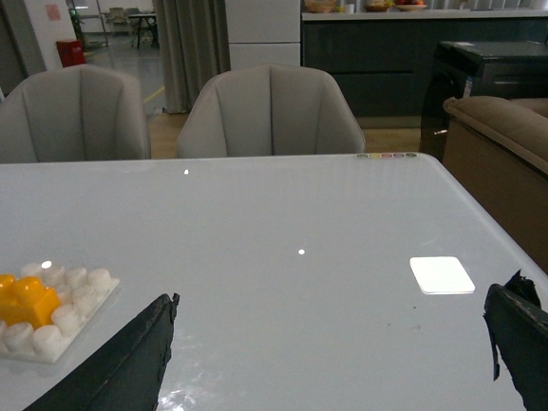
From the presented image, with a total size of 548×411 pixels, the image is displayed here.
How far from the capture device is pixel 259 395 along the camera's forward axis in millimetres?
360

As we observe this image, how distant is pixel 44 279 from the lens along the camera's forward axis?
47.5cm

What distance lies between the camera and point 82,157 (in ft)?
3.578

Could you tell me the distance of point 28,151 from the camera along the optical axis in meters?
1.080

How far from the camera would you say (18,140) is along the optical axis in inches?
41.70

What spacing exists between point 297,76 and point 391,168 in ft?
1.279

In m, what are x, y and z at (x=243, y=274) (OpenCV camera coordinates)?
(-0.042, 0.096, 0.520)

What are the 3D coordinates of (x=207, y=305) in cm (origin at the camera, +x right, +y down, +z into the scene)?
(-8.2, 12.4, 46.8)

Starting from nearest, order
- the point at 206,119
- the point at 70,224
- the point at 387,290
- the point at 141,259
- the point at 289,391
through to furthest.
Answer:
the point at 289,391, the point at 387,290, the point at 141,259, the point at 70,224, the point at 206,119

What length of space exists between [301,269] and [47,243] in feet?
1.320

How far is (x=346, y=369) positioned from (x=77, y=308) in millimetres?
305

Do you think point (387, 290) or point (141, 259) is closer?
point (387, 290)

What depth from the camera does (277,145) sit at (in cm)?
105.5

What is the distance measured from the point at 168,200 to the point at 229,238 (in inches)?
7.21

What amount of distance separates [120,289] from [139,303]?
0.136 feet

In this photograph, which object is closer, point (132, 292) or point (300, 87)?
point (132, 292)

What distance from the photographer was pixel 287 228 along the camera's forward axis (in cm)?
62.3

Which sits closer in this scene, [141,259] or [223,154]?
[141,259]

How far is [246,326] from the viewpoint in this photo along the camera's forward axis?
437 millimetres

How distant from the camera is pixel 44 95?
1.055 meters

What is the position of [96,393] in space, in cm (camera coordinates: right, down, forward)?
(-3.1, 3.3, 6.6)

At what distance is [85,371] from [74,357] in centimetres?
39.4

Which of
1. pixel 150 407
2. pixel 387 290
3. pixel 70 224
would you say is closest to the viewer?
pixel 150 407
